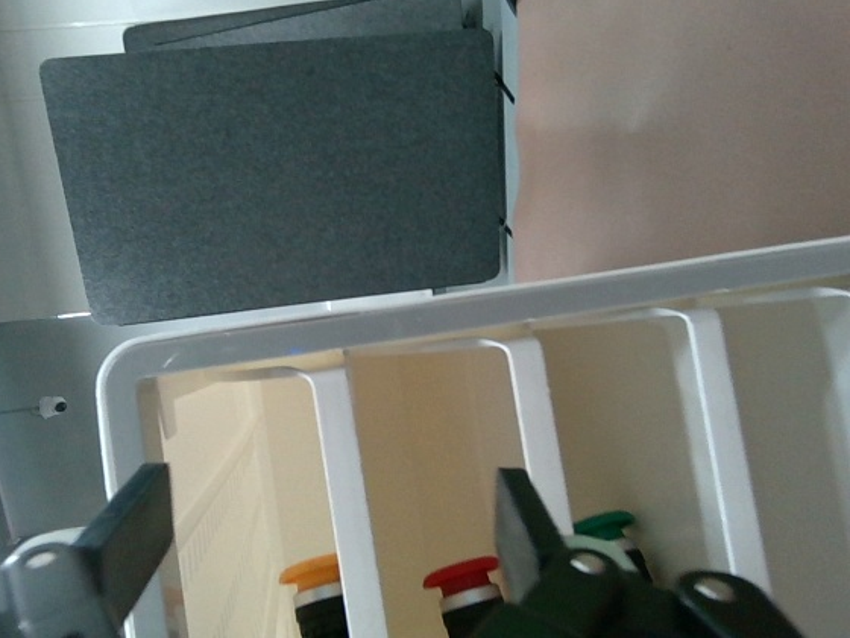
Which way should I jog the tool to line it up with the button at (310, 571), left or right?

left

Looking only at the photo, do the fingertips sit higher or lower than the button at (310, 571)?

higher

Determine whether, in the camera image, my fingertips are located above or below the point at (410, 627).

above

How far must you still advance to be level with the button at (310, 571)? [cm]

approx. 9 centimetres

